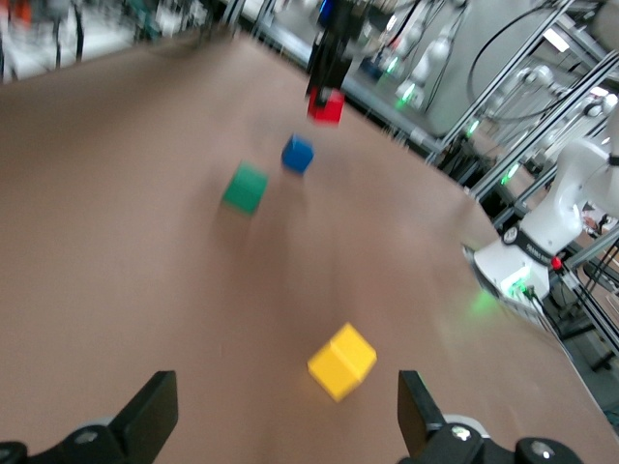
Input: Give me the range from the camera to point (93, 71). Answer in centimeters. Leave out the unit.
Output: 62.6
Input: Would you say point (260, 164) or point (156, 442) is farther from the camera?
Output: point (260, 164)
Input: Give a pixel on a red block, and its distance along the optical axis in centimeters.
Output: (329, 107), 63.1 cm
